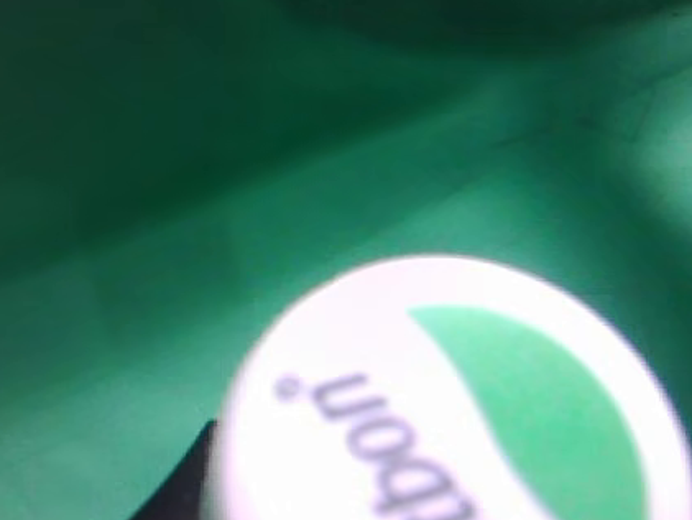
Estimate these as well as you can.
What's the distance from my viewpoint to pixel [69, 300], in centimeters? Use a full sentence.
From the lens, pixel [69, 300] is about 37.9 centimeters away.
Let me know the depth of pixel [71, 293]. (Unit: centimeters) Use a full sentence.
The depth of pixel [71, 293] is 38.0 centimeters.
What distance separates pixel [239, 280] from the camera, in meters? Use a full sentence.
Pixel [239, 280] appears at a camera distance of 0.383 meters.
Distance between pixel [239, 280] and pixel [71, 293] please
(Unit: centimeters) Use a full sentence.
The distance from pixel [239, 280] to pixel [71, 293] is 7.8 centimeters.
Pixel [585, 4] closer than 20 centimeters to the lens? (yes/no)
no
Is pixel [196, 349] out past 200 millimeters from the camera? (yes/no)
yes
